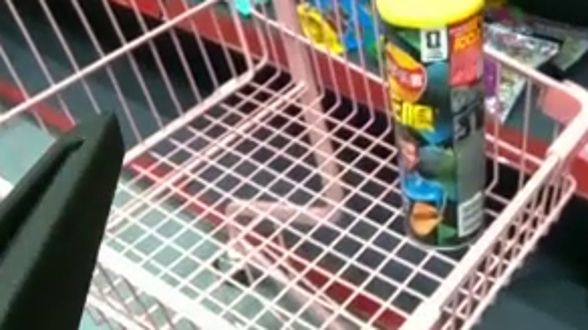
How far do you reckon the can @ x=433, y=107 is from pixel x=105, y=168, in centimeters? Approximately 34.2 centimeters
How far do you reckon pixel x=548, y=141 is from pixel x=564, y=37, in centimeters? Approximately 21.5 centimeters
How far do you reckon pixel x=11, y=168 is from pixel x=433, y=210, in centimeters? Approximately 131.5 centimeters
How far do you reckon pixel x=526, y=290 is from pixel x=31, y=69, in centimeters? Approximately 122.1 centimeters
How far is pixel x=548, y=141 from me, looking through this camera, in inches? Approximately 28.7 inches
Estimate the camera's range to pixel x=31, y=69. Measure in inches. Approximately 63.0 inches
